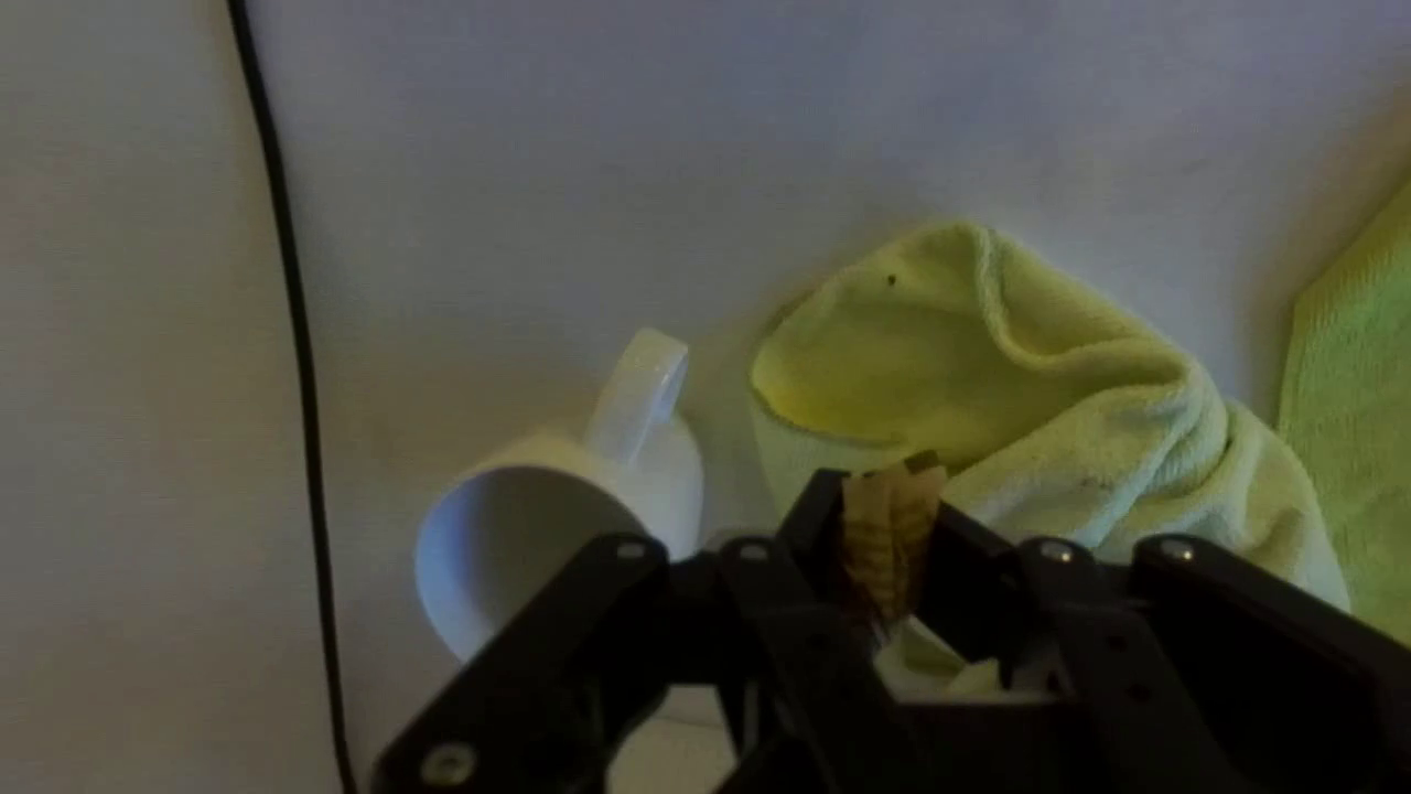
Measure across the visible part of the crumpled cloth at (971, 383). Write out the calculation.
Actual size ≈ 18.3 cm
Edge pixels: (755, 345), (1279, 437)
Apparent size = √((1279 − 755)² + (437 − 345)²) = 532 px
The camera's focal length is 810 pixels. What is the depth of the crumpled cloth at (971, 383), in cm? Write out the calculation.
Distance = focal length × actual size / apparent size = 810 × 18.3 / 532 = 27.9 cm
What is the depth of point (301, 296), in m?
0.348
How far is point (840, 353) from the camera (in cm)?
30.5
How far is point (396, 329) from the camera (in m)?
0.345
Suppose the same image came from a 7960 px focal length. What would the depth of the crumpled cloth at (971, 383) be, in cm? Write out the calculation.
Distance = focal length × actual size / apparent size = 7960 × 18.3 / 532 = 273.8 cm
